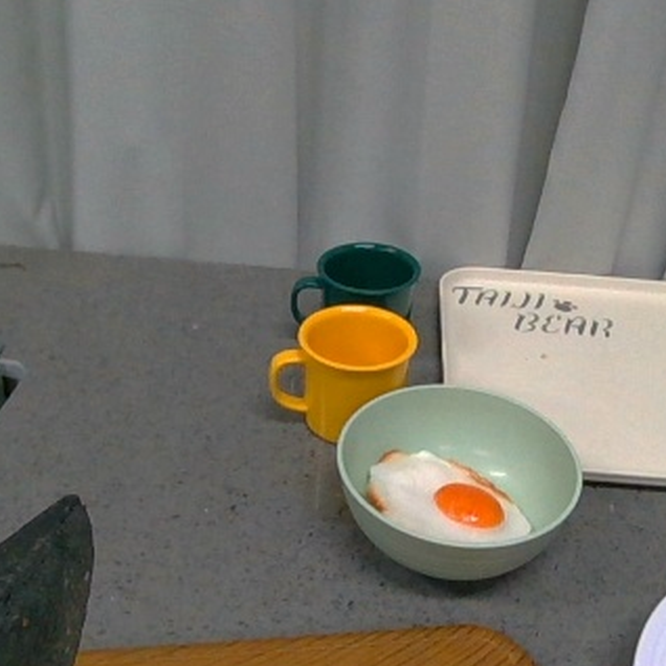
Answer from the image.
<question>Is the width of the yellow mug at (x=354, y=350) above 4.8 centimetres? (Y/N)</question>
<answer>Y</answer>
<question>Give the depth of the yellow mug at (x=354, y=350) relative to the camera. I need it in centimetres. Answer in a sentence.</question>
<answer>Measured from the camera, the yellow mug at (x=354, y=350) is 57.5 centimetres away.</answer>
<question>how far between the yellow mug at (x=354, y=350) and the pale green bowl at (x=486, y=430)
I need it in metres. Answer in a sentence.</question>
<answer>The segment joining the yellow mug at (x=354, y=350) and the pale green bowl at (x=486, y=430) has a length of 0.113 metres.</answer>
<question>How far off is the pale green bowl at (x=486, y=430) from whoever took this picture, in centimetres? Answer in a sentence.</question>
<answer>The camera is separated from the pale green bowl at (x=486, y=430) by 51.5 centimetres.</answer>
